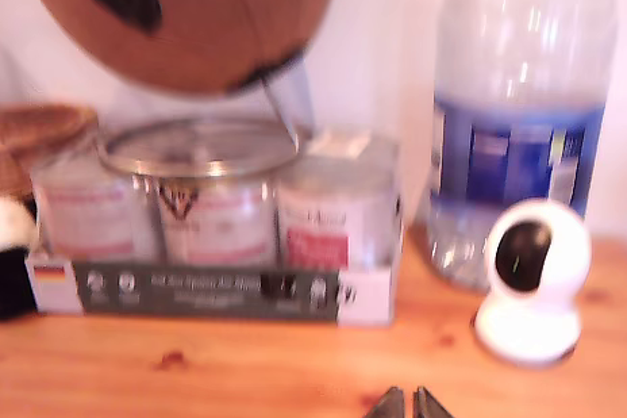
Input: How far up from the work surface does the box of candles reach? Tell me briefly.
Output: Its top is 5.0 in up.
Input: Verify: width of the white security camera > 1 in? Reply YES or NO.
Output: YES
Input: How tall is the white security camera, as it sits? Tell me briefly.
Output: It's 4.5 in tall.
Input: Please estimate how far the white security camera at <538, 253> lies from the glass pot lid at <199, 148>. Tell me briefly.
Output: Best guess: 12.7 in.
